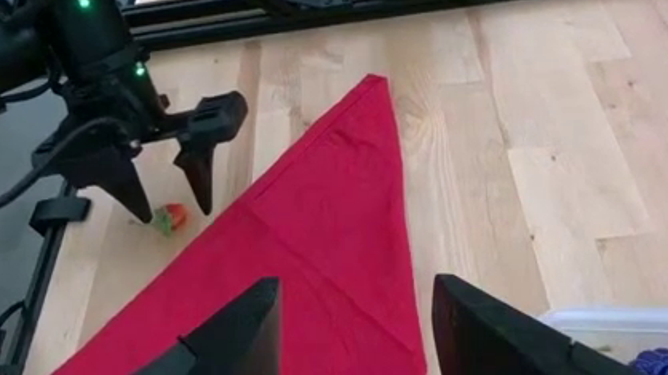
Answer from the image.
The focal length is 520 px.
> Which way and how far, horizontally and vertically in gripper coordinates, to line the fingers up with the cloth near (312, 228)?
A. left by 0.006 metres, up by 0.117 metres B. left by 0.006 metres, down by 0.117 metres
B
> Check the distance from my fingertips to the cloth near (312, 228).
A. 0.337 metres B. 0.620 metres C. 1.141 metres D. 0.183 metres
A
